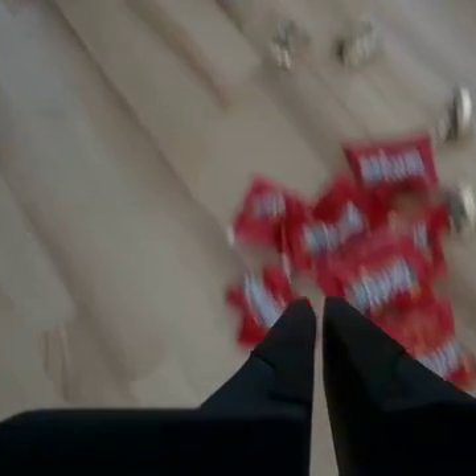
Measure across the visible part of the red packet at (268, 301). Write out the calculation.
Physical span ≈ 4.7 cm
Opposite edges: (240, 314), (292, 292)
Apparent span = sqrt((292 - 240)^2 + (314 - 292)^2) = 56 px
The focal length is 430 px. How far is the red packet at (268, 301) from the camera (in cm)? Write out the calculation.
Distance = focal length * physical span / apparent span = 430 * 4.7 / 56 = 36.1 cm
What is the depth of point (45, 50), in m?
0.45
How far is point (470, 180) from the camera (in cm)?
37.4
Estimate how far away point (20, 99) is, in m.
0.43
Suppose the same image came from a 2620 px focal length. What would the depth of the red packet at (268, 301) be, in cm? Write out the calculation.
Distance = focal length * physical span / apparent span = 2620 * 4.7 / 56 = 219.9 cm
